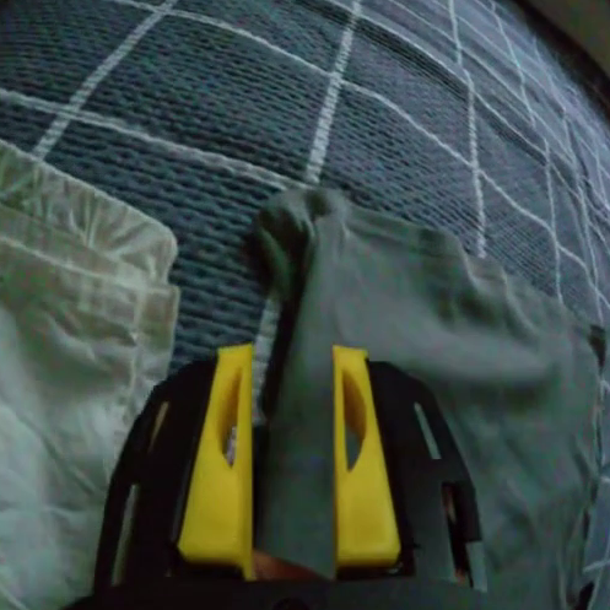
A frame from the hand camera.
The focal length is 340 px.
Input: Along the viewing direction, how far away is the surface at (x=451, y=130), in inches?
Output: 15.8 inches
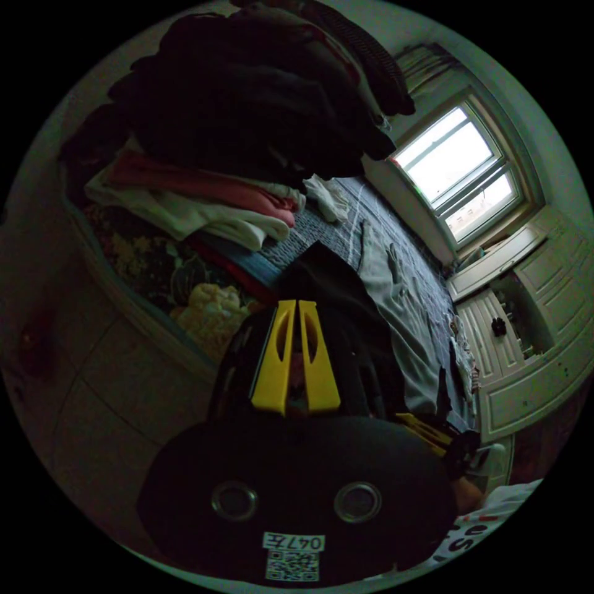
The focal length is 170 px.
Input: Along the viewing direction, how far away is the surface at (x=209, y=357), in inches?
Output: 7.3 inches
